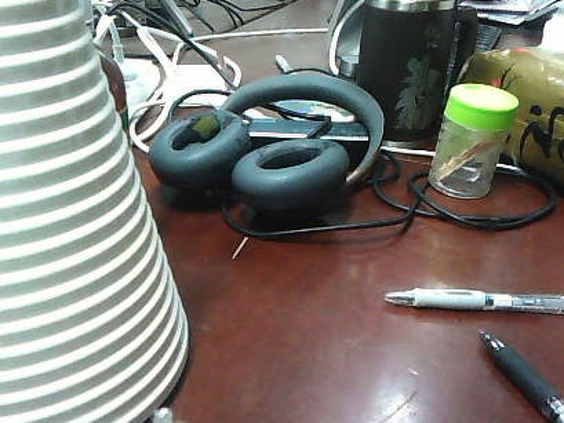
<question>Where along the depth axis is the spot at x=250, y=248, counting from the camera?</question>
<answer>I'd estimate 17.3 inches.</answer>
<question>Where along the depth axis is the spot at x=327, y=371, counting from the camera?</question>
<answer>I'd estimate 13.0 inches.</answer>
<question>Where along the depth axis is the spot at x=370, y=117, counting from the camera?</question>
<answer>I'd estimate 22.2 inches.</answer>
